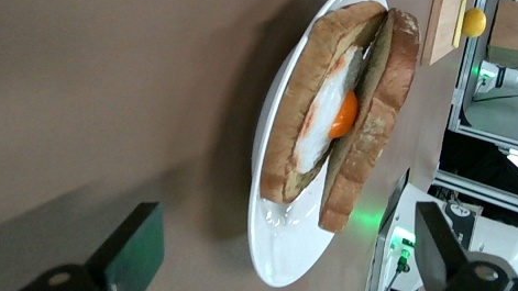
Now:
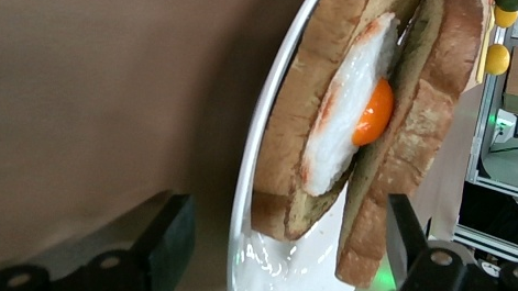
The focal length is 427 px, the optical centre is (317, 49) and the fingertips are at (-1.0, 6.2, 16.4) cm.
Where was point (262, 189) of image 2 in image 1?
[266, 171]
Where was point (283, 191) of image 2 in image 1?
[280, 173]
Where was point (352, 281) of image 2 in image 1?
[330, 229]
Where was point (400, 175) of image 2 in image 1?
[361, 160]
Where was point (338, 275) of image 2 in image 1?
[320, 225]
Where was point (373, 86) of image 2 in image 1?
[342, 99]
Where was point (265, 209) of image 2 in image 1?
[269, 184]
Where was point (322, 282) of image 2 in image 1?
[310, 229]
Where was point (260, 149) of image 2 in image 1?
[265, 152]
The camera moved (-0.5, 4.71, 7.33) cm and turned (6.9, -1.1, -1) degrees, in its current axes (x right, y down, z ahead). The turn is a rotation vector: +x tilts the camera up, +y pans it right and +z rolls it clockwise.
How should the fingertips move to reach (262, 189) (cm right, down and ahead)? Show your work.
In image 1: (266, 171)
Lens distortion: small
Without the rotation = (266, 171) rotated by (-6.9, 1.1, 1) degrees = (270, 228)
Disparity in y = 228 - 189 = 39 px
Pixels from centre = 228 - 49 = 179 px
Depth = (focal length * move down - pixels from centre * move ahead) / disparity = (427 * 4.71 - 179 * 7.33) / 39 = (2011.17 - 1312.07) / 39 = 699.1 / 39 = 17.9 cm
Right of the camera = (x - centre x) * depth / focal length = (262 - 317) * 17.9 / 427 = -2.3 cm
Down from the camera = (y - centre y) * depth / focal length = (189 - 49) * 17.9 / 427 = 5.9 cm
From the fingertips = (right, down, depth) - fingertips = (-2.3, 5.9, 17.9) - (-1.0, 6.2, 16.4) = (-1.3, -0.3, 1.5) cm
Between the fingers? maybe
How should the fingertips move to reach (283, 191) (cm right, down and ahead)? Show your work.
In image 1: (280, 173)
Lens distortion: small
Without the rotation = (280, 173) rotated by (-6.9, 1.1, 1) degrees = (284, 230)
Disparity in y = 230 - 191 = 39 px
Pixels from centre = 230 - 49 = 181 px
Depth = (focal length * move down - pixels from centre * move ahead) / disparity = (427 * 4.71 - 181 * 7.33) / 39 = (2011.17 - 1326.73) / 39 = 684.44 / 39 = 17.5 cm
Right of the camera = (x - centre x) * depth / focal length = (283 - 317) * 17.5 / 427 = -1.4 cm
Down from the camera = (y - centre y) * depth / focal length = (191 - 49) * 17.5 / 427 = 5.8 cm
From the fingertips = (right, down, depth) - fingertips = (-1.4, 5.8, 17.5) - (-1.0, 6.2, 16.4) = (-0.4, -0.4, 1.1) cm
Between the fingers? maybe
